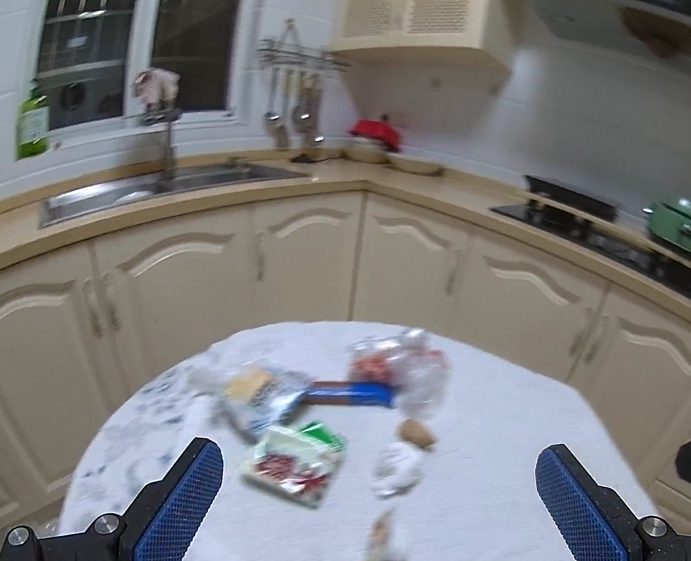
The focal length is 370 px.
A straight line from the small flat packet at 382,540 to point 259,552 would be 97 millimeters long.
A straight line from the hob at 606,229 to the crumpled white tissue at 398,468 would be 1003 millimeters long.
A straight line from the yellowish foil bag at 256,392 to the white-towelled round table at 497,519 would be 268 millimeters long.
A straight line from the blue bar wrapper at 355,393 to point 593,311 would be 773 millimeters long.
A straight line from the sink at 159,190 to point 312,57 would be 1026 millimeters long.
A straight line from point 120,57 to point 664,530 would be 1631 millimeters long.
